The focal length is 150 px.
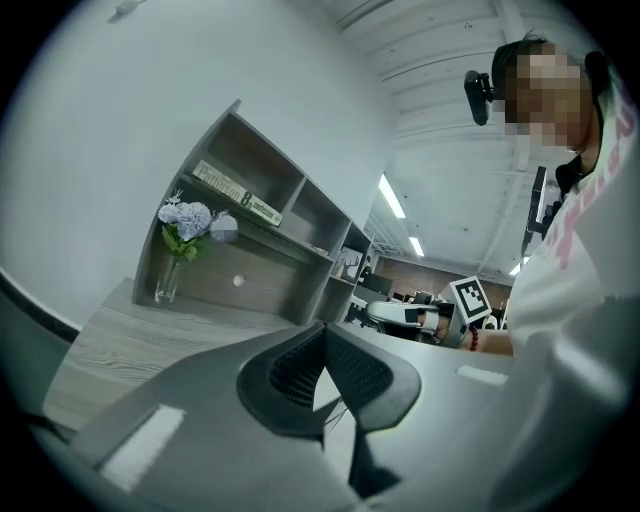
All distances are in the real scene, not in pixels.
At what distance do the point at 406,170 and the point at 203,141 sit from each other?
8.583 feet

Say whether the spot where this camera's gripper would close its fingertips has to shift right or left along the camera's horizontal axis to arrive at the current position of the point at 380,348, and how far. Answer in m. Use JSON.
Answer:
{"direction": "right", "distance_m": 0.021}

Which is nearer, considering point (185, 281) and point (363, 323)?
point (185, 281)

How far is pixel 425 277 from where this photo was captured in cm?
424.8

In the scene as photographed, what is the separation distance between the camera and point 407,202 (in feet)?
9.056

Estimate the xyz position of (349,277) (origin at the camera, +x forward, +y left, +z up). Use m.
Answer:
(0.799, -0.143, -0.147)

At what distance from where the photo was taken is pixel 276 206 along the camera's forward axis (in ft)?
1.718

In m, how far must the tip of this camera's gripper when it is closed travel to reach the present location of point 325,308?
0.845

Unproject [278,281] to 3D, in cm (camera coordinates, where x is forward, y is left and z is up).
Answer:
(65.5, 20.0, -14.1)

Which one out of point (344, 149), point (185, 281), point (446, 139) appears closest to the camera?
point (185, 281)

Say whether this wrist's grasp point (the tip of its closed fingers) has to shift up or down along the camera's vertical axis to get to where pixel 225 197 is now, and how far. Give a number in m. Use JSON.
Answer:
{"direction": "up", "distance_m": 0.180}

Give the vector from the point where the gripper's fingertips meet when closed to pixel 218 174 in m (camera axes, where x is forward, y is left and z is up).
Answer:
(0.160, 0.236, 0.219)

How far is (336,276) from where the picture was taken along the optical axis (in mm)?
711

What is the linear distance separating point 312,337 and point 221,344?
37.0 centimetres

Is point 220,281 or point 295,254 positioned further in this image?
point 295,254

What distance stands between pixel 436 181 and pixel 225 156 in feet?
8.986

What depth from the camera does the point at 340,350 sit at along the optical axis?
84 mm

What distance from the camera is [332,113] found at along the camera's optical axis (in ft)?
2.233

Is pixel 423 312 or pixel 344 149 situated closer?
pixel 423 312

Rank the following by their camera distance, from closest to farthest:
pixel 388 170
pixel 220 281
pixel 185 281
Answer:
pixel 185 281
pixel 220 281
pixel 388 170

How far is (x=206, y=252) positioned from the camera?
433 mm

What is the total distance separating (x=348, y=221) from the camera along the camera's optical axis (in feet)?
2.308

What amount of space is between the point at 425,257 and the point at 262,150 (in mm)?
5450

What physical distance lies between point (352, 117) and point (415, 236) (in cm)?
344.2

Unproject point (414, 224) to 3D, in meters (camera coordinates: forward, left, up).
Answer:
(3.322, -2.229, 0.630)

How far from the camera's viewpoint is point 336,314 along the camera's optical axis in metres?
0.841

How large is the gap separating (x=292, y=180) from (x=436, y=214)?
128.03 inches
